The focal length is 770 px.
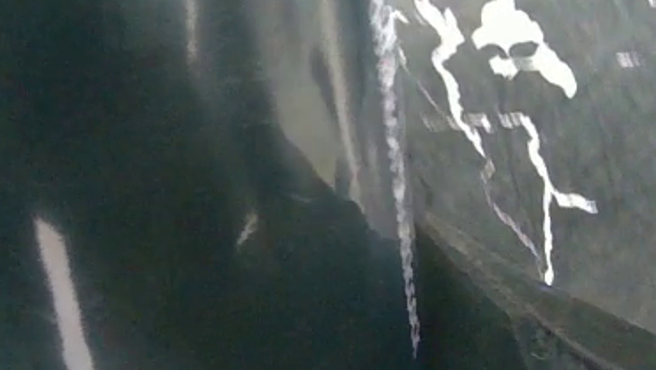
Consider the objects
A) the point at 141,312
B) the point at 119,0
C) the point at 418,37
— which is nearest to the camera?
the point at 119,0

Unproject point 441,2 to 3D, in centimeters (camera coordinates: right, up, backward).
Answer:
(2.1, 3.4, -14.3)

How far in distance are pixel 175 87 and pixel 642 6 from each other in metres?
0.114

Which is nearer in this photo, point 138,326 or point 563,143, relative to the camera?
point 138,326

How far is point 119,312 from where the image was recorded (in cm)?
8.3

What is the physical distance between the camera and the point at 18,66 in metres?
0.064

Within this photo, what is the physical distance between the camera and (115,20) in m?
0.063

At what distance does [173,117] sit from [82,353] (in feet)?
0.109

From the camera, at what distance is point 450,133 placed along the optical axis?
0.521ft

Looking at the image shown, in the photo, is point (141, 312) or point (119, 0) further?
point (141, 312)

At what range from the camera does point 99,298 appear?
81mm

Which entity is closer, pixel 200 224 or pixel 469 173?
pixel 200 224

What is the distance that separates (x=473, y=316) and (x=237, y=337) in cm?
3.7

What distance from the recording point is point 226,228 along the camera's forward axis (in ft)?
0.261

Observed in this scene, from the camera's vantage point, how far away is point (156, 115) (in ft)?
0.229

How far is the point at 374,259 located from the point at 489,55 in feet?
0.228

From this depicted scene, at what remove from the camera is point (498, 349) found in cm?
10.2

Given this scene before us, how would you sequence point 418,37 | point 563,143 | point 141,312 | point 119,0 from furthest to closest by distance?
point 563,143, point 418,37, point 141,312, point 119,0

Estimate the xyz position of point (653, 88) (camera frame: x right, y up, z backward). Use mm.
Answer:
(65, 20, -164)

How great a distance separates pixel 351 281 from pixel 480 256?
0.034 meters

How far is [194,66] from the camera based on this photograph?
0.225 ft

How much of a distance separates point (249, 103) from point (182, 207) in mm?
13

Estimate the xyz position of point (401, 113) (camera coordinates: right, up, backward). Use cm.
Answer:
(1.4, 1.4, -15.4)
